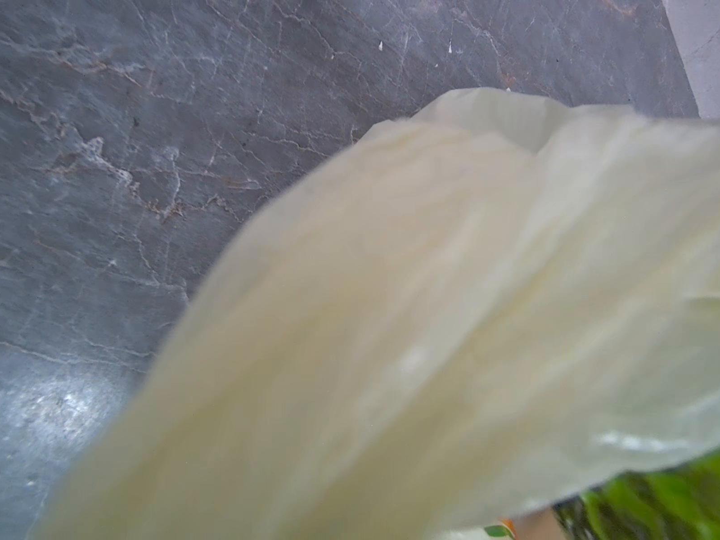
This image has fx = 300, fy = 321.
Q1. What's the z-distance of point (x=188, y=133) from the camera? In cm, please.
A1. 12.2

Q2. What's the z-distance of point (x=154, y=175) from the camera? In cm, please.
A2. 11.7

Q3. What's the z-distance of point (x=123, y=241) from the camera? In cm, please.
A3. 11.3

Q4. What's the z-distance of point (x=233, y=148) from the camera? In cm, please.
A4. 13.1

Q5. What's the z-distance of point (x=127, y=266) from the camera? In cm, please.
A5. 11.4

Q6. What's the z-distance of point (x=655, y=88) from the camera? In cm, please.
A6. 33.5

